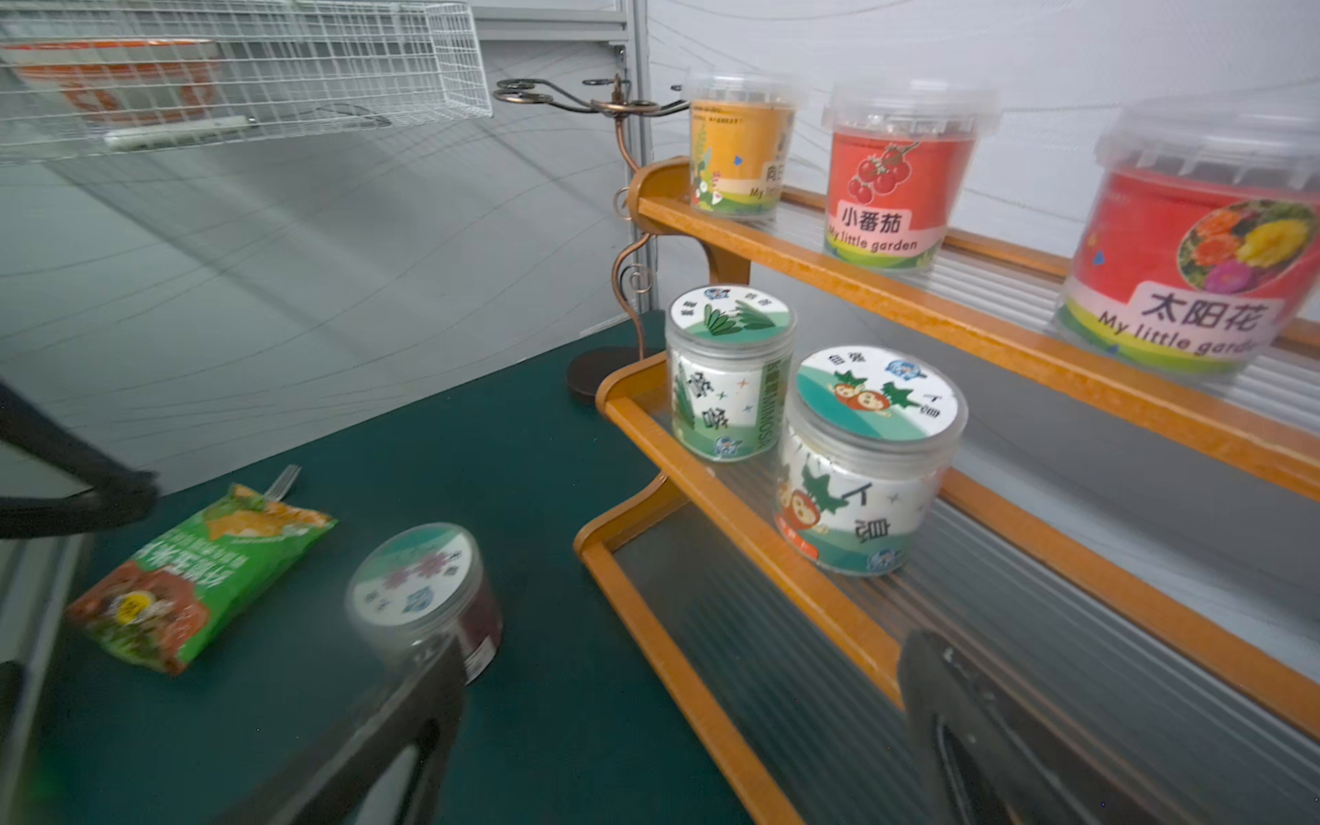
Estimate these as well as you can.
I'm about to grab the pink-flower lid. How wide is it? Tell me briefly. About 8.9 centimetres across.
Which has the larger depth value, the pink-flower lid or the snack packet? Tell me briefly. The snack packet, it's more distant.
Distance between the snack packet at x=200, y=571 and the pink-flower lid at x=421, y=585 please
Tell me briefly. Looks like 22.5 centimetres.
